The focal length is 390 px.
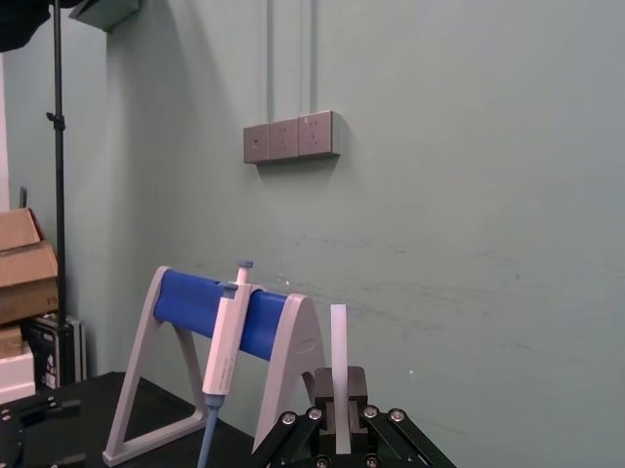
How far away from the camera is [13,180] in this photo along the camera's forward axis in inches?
83.75

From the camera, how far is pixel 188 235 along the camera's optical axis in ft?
3.74

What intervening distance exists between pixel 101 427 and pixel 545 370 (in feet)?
2.36

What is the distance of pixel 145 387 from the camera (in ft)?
2.54

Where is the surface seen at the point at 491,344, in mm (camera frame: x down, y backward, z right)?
(176, -641, 294)

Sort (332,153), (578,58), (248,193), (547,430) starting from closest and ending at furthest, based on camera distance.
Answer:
1. (578,58)
2. (547,430)
3. (332,153)
4. (248,193)

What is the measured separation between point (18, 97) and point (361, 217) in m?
2.21

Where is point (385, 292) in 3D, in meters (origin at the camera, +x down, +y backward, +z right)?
(0.102, -0.756, 0.135)

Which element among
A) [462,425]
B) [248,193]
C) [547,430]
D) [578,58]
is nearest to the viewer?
[578,58]

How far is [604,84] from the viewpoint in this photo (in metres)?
0.54

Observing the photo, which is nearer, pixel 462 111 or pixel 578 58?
pixel 578 58

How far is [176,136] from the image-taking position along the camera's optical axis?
1164mm

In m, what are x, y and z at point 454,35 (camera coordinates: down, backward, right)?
(-0.354, -0.658, 0.238)

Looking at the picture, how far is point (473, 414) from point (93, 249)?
4.896 feet

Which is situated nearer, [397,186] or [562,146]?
[562,146]

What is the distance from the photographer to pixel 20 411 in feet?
1.35

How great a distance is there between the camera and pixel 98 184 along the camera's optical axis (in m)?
1.50

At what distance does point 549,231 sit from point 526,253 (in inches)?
1.84

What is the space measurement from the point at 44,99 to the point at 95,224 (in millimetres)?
792

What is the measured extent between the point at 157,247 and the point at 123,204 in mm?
268

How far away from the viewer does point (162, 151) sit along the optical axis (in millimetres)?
1212

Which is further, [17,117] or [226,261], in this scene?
[17,117]

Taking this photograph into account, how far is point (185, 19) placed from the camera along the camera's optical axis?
3.666 ft
